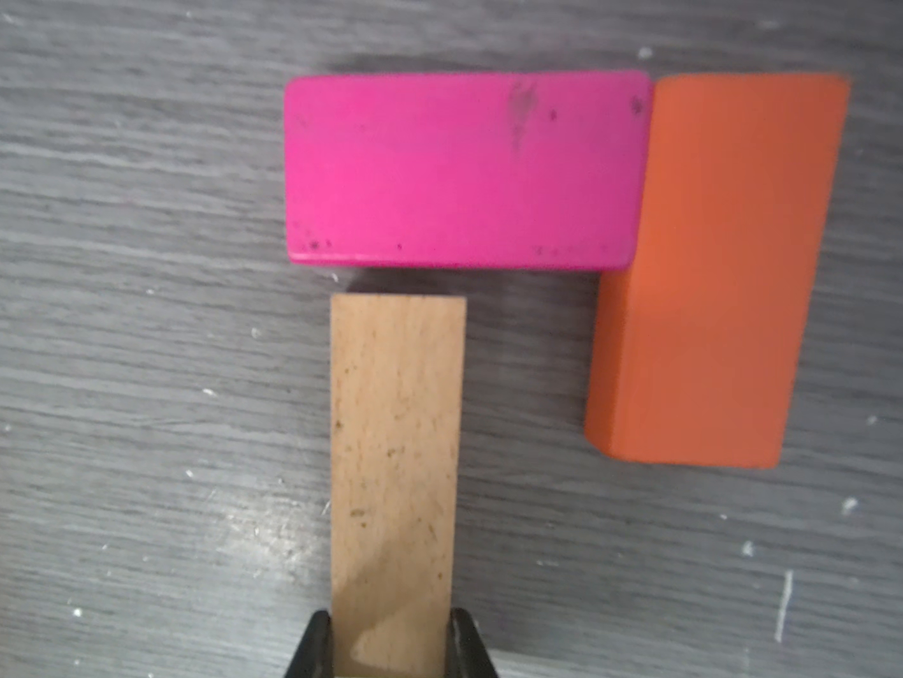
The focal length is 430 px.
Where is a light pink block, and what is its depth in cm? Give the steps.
Position in the image: (443, 171)
Edges: (285, 170), (643, 170)
Apparent span = 643 − 285 = 358 px
Real span ≈ 5.9 cm
Distance = focal length × real span / apparent span = 430 × 5.9 / 358 = 7.1 cm
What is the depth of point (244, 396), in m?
0.096
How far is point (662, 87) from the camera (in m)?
0.066
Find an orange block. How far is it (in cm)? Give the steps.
Position in the image: (703, 314)
Edges: (637, 249), (812, 283)
Apparent span = √((812 − 637)² + (283 − 249)²) = 178 px
Real span ≈ 2.8 cm
Distance = focal length × real span / apparent span = 430 × 2.8 / 178 = 6.8 cm
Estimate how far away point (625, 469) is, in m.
0.092
